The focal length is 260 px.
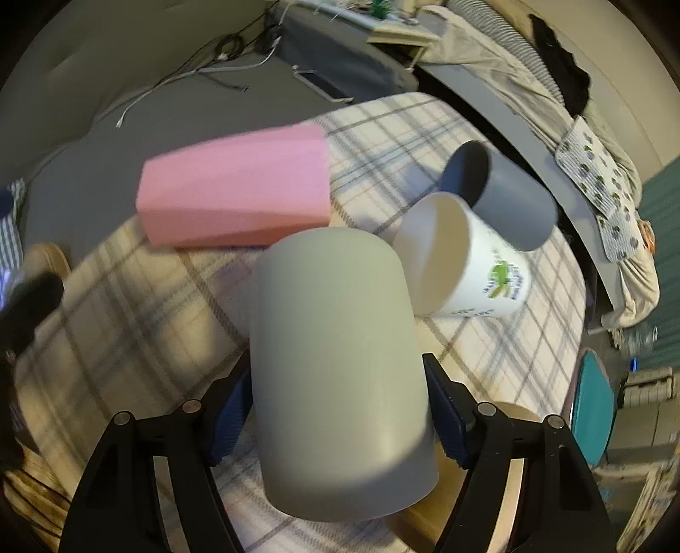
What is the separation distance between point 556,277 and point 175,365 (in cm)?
38.2

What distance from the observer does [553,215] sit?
0.552 feet

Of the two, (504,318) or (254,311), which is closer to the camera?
(254,311)

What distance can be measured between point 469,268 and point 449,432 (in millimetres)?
71

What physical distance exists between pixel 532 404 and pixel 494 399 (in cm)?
6.2

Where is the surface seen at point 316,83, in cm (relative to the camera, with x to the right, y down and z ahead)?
(-5.8, -51.1, 51.6)

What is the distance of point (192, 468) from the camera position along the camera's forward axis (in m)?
0.047

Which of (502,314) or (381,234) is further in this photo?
(381,234)

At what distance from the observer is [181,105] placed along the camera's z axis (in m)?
0.399

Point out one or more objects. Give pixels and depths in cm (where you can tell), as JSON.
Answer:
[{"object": "grey cup", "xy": [502, 200], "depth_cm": 15.5}, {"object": "plain white cup", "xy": [336, 362], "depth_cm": 7.6}, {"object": "teal-topped stool", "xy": [591, 409]}, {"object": "brown paper cup", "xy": [453, 491], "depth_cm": 8.0}, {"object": "green logo", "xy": [500, 277], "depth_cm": 12.4}]

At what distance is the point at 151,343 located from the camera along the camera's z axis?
0.381ft

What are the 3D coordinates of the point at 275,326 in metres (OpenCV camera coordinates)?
(-0.021, 0.013, 0.085)

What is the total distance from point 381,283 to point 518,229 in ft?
0.521

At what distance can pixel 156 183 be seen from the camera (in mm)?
96

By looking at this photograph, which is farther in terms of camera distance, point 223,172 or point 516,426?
point 223,172

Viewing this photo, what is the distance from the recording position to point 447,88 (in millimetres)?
931

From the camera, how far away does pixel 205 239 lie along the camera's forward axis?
0.118 metres

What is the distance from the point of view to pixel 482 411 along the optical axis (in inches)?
2.73
